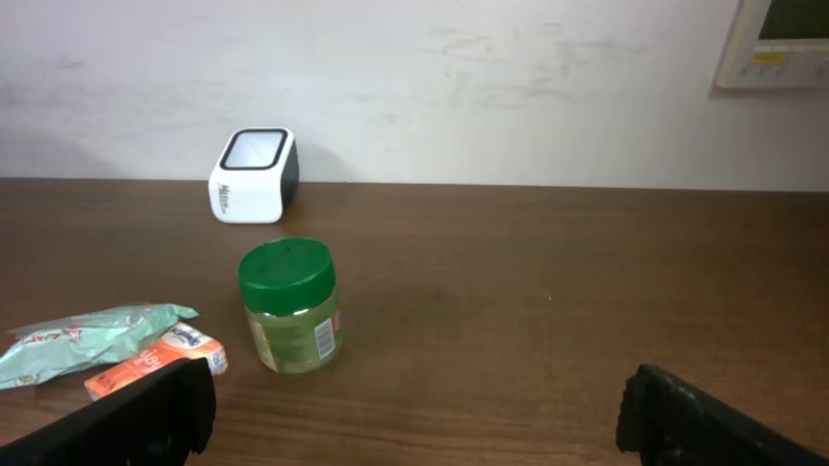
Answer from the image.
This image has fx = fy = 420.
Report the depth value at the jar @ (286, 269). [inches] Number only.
11.4
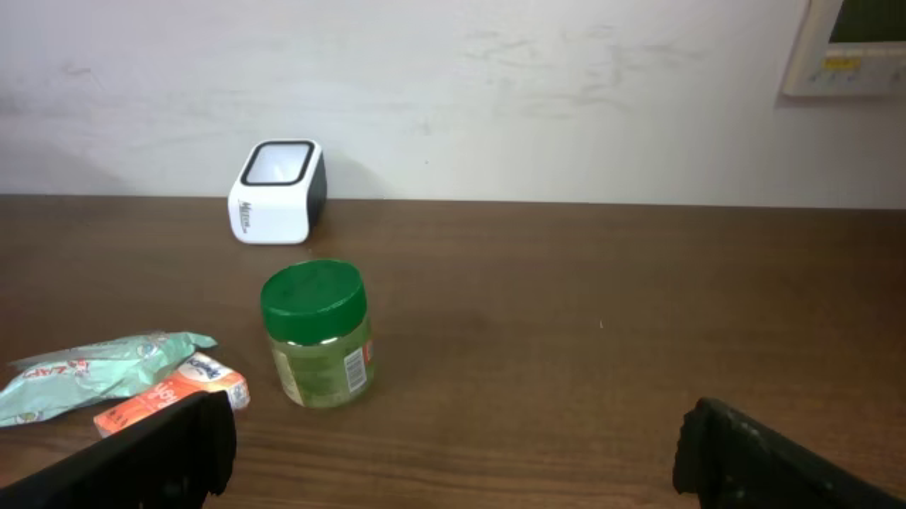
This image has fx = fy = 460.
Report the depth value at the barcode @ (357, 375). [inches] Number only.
12.3
